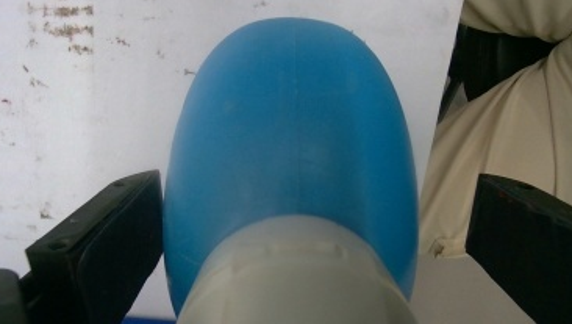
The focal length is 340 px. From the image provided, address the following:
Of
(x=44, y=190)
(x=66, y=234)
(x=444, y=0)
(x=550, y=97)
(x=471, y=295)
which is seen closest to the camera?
(x=66, y=234)

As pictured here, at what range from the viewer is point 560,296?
0.068m

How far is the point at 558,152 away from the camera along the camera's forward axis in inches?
13.37

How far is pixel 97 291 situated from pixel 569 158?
41.7cm

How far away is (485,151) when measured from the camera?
361 millimetres

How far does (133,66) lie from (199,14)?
5.3cm

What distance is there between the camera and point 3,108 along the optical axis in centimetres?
21.5

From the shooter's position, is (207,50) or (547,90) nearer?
(207,50)

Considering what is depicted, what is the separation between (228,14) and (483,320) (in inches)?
45.76

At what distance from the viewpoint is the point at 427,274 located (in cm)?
95.7

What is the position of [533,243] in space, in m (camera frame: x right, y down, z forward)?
(0.053, 0.017, 0.073)

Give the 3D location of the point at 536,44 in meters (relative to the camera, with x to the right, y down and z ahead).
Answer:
(0.297, -0.139, 0.403)

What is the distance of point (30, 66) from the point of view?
8.24 inches

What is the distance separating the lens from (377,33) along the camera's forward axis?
20.9cm

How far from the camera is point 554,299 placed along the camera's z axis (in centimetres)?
6.9

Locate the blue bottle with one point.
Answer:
[294, 132]

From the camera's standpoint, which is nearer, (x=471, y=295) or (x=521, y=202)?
(x=521, y=202)

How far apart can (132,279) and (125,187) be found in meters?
0.023
